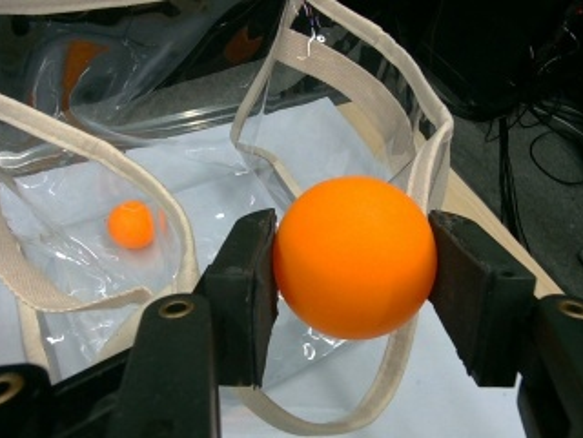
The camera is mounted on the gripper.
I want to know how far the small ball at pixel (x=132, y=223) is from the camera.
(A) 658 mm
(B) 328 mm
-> B
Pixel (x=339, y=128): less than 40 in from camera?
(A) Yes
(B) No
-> A
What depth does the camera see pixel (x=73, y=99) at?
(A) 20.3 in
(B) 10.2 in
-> B
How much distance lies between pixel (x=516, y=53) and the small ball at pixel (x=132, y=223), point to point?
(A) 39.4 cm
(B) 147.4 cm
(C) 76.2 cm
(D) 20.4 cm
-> B
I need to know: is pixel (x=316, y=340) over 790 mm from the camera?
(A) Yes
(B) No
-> B
